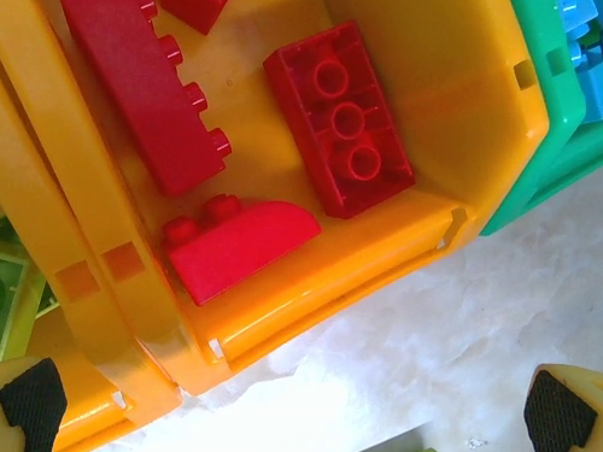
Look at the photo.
Could you estimate how far the containers @ <441, 227> is from the camera (millimeters)? Reply in plain English. Answer: 166 mm.
Is pixel <502, 101> more remote from the camera than pixel <352, 75>? Yes or no? Answer: No
What's the z-distance of pixel <398, 206> from the camera (millimeters)? Reply in plain English. Answer: Around 172 mm.
closer to camera: pixel <329, 242> or pixel <50, 42>? Reply in plain English. Answer: Pixel <50, 42> sits closer.
At what distance from the camera does pixel <1, 358> appear (millimeters)? Reply in plain English. Answer: About 116 mm.
What's the range from the camera to pixel <309, 112> (millimeters)? Reply in plain English. Answer: 171 mm, roughly.
If you measured straight from pixel <1, 358> to the containers @ <441, 227> with a ruler, what would you get (millimeters)? Reply in plain English. Answer: About 137 mm.
